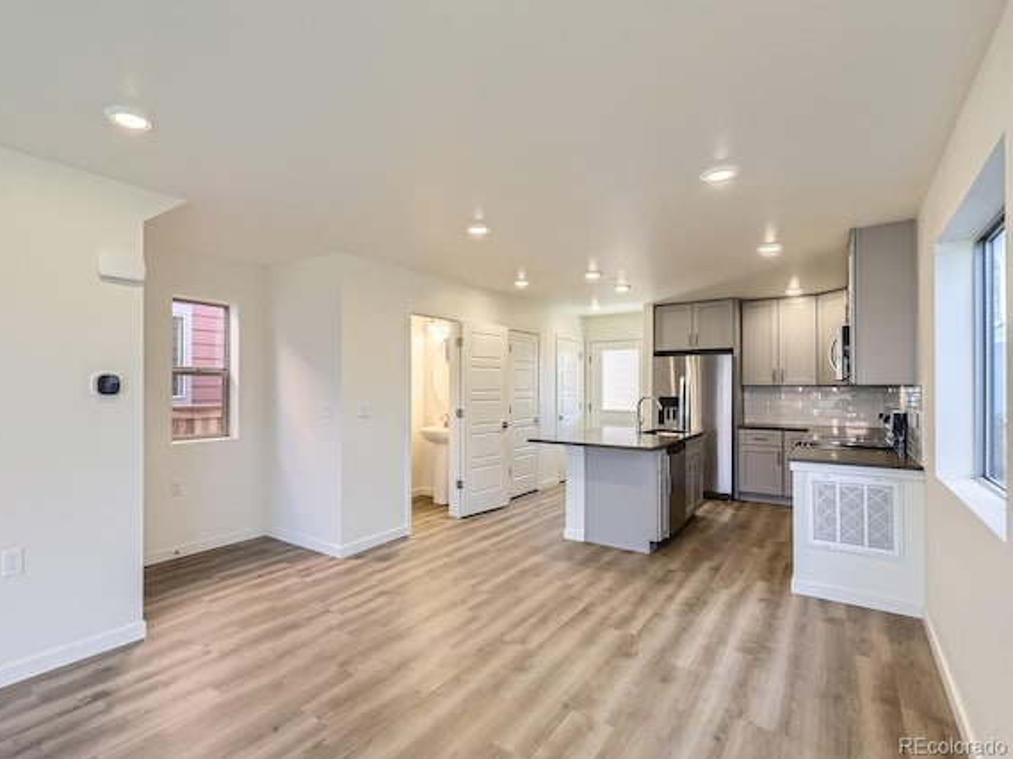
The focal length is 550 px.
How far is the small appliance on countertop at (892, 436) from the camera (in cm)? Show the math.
Edges: (894, 410), (899, 456)
Actual size ≈ 33.7 cm
Size in the image = √((899 − 894)² + (456 − 410)²) = 46 px
Depth = focal length × actual size ÷ size in the image = 550 × 33.7 ÷ 46 = 402.9 cm
